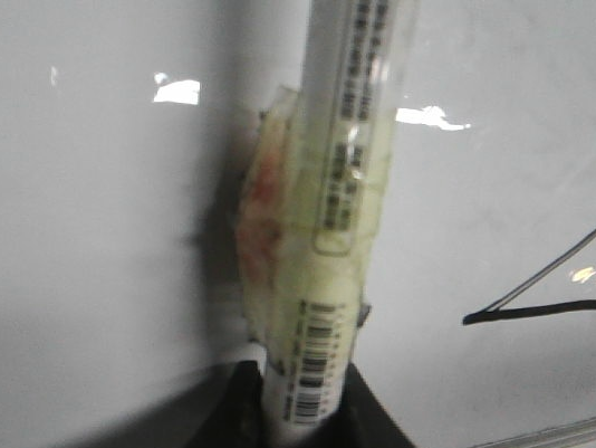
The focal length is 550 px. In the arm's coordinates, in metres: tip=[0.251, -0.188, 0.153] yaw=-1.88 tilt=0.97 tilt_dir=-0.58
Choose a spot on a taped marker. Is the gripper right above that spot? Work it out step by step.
Taped marker: pixel (333, 213)
Spot straight below the gripper: (295, 402)
Error right in the image ≈ -0.018 m, after correcting for the viewing angle (in raw pixels, the point is right of the landing spot)
Error up in the image ≈ 0.008 m
Image right, in the arm's axes = (cos(yaw), sin(yaw)) = (cos(-1.88), sin(-1.88)) = (-0.304, -0.953)
Image up, in the arm's axes = (-sin(yaw), cos(yaw)) = (0.953, -0.304)
Move = error right × image right + error up × image up = -0.018 × (-0.304, -0.953) + 0.008 × (0.953, -0.304) = (0.013, 0.015) m
New position = tip + move = (0.251, -0.188) + (0.013, 0.015) = (0.264, -0.173) m
Distance to move = √(0.013² + 0.015²) = 0.01985 m
Lined up (within 0.02 m)? 0.01985 < 0.02, so yes
